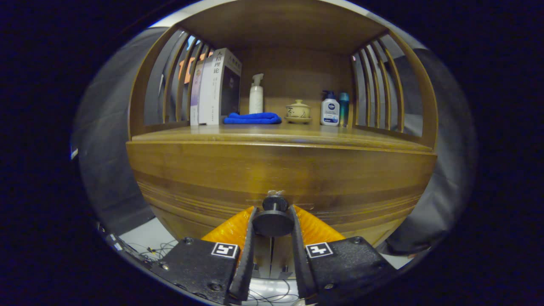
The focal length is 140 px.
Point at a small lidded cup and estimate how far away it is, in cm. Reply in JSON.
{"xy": [298, 111], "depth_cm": 36.8}
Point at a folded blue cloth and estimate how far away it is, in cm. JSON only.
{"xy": [252, 118], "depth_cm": 32.2}
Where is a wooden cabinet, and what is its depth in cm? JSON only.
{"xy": [280, 178], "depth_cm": 13.2}
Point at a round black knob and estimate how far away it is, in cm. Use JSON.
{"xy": [274, 220], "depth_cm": 10.3}
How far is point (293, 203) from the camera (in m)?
0.14
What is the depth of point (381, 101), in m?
0.25
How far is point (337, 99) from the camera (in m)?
0.41
